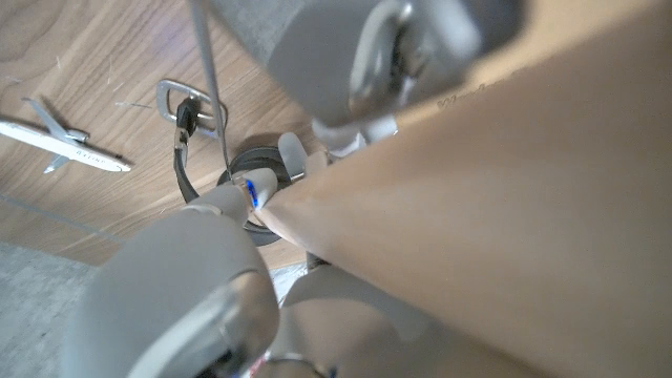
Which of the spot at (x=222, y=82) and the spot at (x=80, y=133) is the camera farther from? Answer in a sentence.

That's the spot at (x=80, y=133).

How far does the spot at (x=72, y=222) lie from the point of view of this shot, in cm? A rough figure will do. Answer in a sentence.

I'd say 46 cm.

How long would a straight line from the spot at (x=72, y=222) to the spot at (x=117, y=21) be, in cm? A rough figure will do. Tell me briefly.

Straight line: 45 cm.

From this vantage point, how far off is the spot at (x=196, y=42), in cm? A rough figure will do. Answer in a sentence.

Its depth is about 21 cm.

